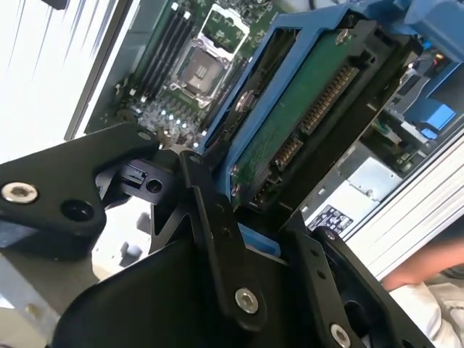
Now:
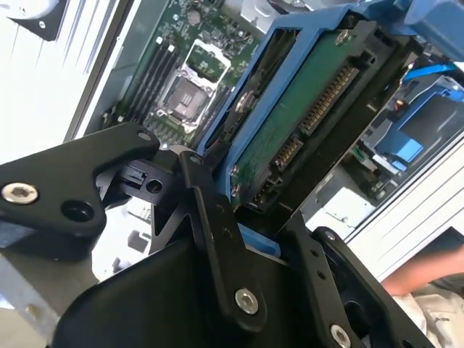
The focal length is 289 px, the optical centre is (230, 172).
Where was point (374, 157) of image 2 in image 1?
[402, 125]
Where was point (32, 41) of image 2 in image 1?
[41, 11]
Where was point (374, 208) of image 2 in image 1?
[400, 180]
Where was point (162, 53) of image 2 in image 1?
[176, 21]
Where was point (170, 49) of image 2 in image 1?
[186, 16]
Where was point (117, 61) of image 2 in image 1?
[134, 19]
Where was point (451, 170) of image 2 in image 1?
out of view
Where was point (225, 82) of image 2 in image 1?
[242, 52]
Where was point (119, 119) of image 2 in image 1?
[132, 92]
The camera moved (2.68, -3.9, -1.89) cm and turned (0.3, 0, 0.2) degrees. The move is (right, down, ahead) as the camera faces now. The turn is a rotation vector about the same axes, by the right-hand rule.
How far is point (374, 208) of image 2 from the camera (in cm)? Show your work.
Same point in image 1: (400, 180)
Lens distortion: small
With the camera's turn undone = (400, 180) rotated by (-0.3, 0, -0.2) degrees = (400, 181)
Disparity in y = 181 - 208 = -27 px
Pixels from centre = 181 - 172 = 9 px
Depth = (focal length * move down - pixels from centre * move ahead) / disparity = (289 * (-3.9) - 9 * (-1.89)) / (-27) = (-1127.1 - (-17.01)) / (-27) = -1110.09 / (-27) = 41.1 cm
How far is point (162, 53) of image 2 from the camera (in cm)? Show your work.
Same point in image 1: (176, 21)
Lens distortion: small
With the camera's turn undone = (176, 21) rotated by (-0.3, 0, -0.2) degrees = (176, 23)
Disparity in y = 23 - 53 = -30 px
Pixels from centre = 23 - 172 = -149 px
Depth = (focal length * move down - pixels from centre * move ahead) / disparity = (289 * (-3.9) - (-149) * (-1.89)) / (-30) = (-1127.1 - 281.61) / (-30) = -1408.71 / (-30) = 47.0 cm
